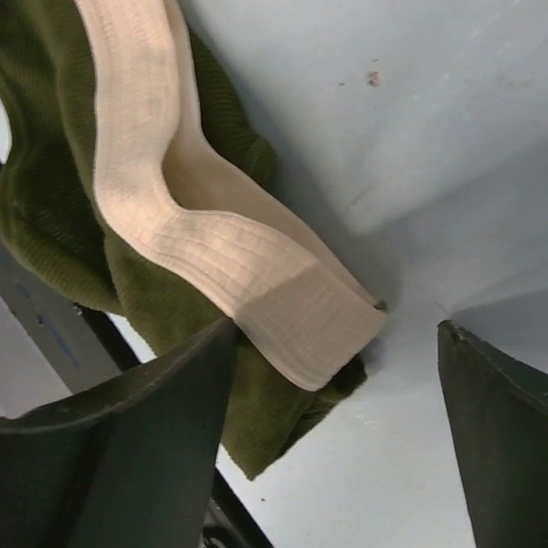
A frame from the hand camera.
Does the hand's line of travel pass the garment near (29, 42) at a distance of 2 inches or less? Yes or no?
no
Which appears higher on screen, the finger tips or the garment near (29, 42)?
In the image, the garment near (29, 42) appears higher than the finger tips.
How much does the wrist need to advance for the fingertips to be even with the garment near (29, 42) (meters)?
Around 0.120 meters forward.
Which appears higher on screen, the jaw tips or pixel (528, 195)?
In the shot, pixel (528, 195) appears higher than the jaw tips.
